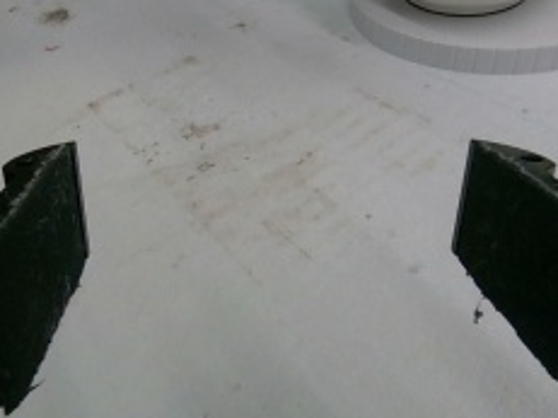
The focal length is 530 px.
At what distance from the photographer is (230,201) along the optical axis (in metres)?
0.238

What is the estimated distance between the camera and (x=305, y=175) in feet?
0.806

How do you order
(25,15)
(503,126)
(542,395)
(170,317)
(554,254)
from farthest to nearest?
1. (25,15)
2. (503,126)
3. (170,317)
4. (542,395)
5. (554,254)

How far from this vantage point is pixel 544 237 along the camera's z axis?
0.295ft

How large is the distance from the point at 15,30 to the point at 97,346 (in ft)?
1.002

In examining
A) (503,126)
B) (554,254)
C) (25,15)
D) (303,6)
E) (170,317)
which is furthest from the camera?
(25,15)

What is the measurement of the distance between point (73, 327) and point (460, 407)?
138 millimetres

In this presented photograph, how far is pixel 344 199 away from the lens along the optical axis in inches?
9.17

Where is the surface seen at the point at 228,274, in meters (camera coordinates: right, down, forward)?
(-0.021, 0.026, 0.209)

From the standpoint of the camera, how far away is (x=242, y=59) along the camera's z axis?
32.4 cm

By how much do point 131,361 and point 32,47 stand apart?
0.916 feet

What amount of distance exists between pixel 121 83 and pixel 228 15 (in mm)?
99

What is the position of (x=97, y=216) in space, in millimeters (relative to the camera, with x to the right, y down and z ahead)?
(-85, 3, 238)

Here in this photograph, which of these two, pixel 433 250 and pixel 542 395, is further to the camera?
pixel 433 250

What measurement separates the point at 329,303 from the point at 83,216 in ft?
0.349

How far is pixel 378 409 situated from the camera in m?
0.168

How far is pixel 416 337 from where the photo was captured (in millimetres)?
185

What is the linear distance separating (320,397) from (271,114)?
0.157m

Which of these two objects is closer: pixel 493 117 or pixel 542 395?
pixel 542 395

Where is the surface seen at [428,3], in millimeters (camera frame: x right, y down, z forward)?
(85, -118, 309)

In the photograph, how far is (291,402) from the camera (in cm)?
17.1

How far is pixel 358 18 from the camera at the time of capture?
334mm

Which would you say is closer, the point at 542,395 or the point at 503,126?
the point at 542,395
